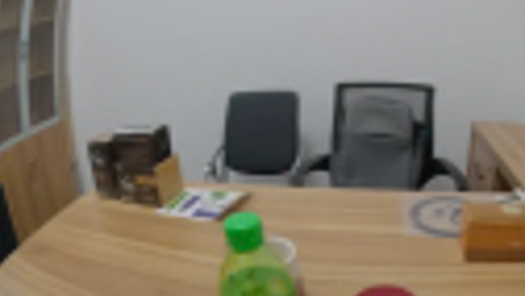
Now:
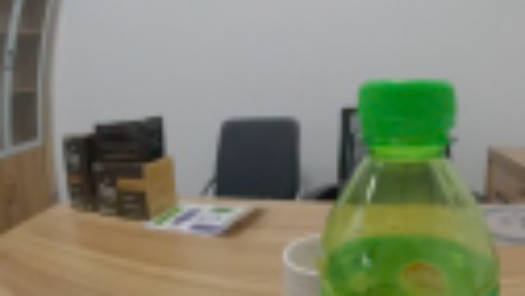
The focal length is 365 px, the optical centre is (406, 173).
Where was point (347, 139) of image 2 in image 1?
[340, 114]
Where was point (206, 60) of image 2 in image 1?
[213, 36]
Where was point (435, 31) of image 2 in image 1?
[429, 5]
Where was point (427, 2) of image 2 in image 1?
out of view
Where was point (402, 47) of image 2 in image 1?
[397, 22]
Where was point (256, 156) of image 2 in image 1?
[259, 126]
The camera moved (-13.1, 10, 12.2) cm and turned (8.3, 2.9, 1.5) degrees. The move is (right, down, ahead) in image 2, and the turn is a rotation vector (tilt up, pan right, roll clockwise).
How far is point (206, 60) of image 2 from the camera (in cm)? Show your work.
In image 1: (213, 36)
Lens distortion: too large to triangulate
Depth by eye ≈ 153.7 cm
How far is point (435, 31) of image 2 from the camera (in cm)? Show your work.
In image 1: (429, 5)
Lens distortion: too large to triangulate
Depth by eye ≈ 166.1 cm
